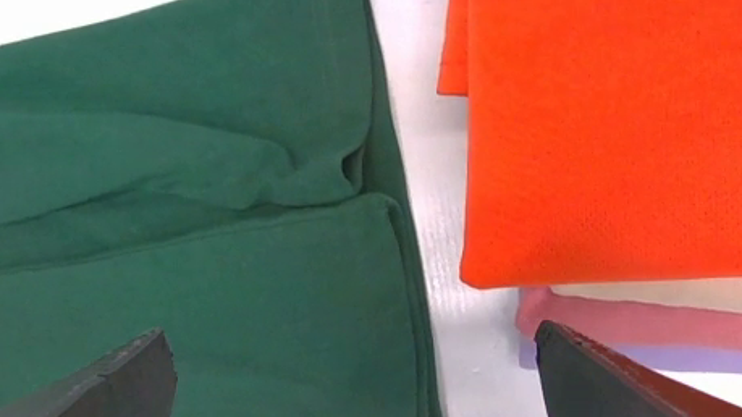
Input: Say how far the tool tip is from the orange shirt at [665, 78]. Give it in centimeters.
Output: about 11.0 centimeters
